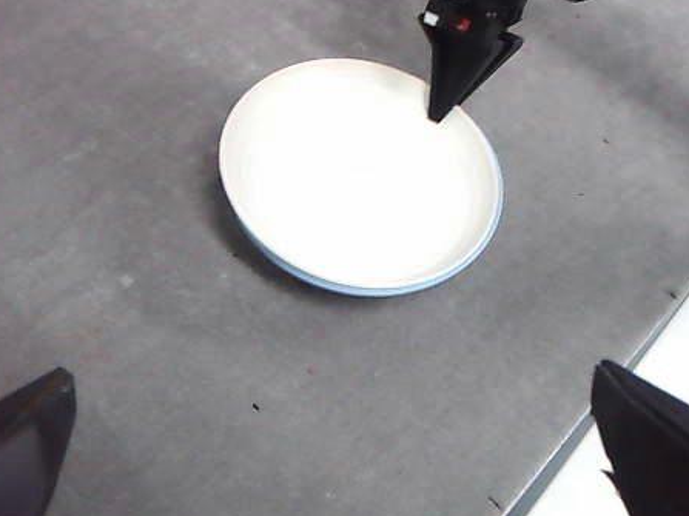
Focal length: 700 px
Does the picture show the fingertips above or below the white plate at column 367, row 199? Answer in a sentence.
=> The fingertips appear below the white plate at column 367, row 199 in the picture.
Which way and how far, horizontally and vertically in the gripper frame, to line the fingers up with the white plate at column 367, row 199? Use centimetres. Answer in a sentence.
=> To center the white plate at column 367, row 199 on the tool axis, the gripper moves 2.2 centimetres right and 10.4 centimetres down.
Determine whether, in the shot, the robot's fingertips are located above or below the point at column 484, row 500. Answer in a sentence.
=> The robot's fingertips appear above the point at column 484, row 500 in the shot.
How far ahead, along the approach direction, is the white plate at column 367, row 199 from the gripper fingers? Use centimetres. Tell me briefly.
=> Roughly 40.2 centimetres ahead of the tips.
